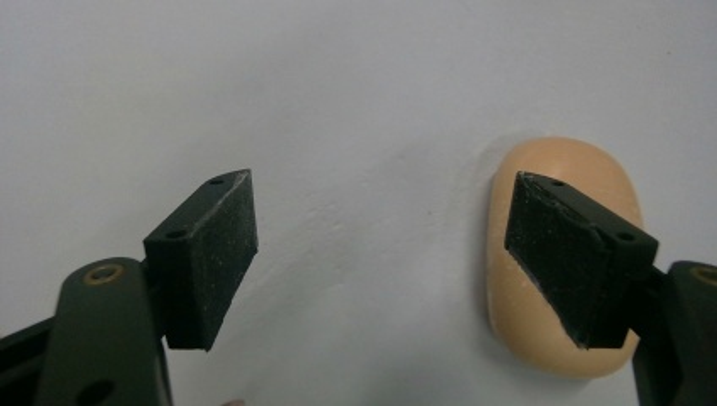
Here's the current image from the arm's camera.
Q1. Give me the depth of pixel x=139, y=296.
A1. About 6.3 cm.

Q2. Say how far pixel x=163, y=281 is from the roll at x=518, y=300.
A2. I'd say 11.4 cm.

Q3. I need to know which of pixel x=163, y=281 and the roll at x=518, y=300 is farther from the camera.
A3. The roll at x=518, y=300 lies farther out.

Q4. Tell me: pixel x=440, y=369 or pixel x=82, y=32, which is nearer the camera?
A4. Pixel x=440, y=369, it seems.

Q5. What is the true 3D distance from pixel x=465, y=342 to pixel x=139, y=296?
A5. Somewhere around 12.2 cm.

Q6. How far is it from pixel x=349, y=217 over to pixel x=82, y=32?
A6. Around 15.8 cm, point to point.

